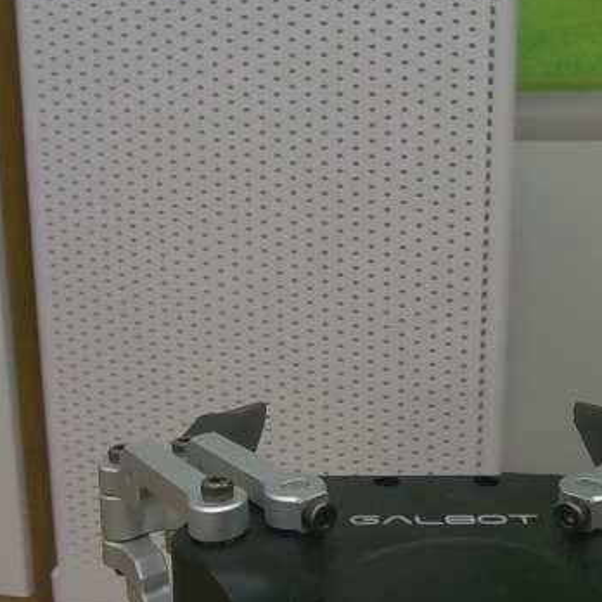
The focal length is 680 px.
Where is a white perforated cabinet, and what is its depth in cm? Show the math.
Location: (255, 199)
Opposite edges: (33, 231), (507, 231)
Size in the image = 507 - 33 = 474 px
Physical size ≈ 54.4 cm
Depth = focal length * physical size / size in the image = 680 * 54.4 / 474 = 78.0 cm
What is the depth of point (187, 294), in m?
0.775
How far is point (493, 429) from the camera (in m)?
0.756
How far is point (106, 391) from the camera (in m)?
0.811
